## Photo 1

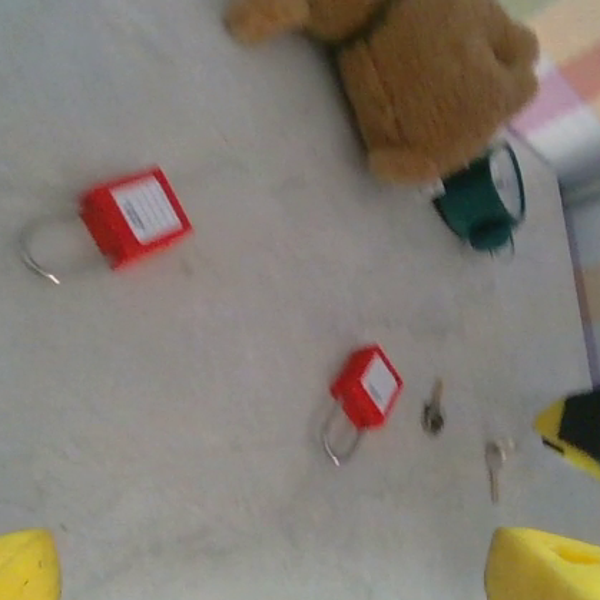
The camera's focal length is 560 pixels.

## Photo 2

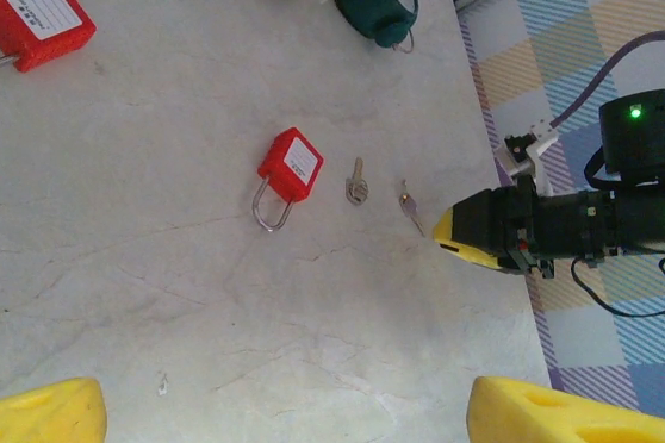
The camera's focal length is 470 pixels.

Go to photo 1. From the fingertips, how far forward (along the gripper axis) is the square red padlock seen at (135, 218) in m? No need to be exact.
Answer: 0.20 meters in the pointing direction.
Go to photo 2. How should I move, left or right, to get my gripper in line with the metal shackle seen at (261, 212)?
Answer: Pretty sure it's left.
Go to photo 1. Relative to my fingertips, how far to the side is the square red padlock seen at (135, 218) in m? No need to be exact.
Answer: 0.06 meters left, roughly.
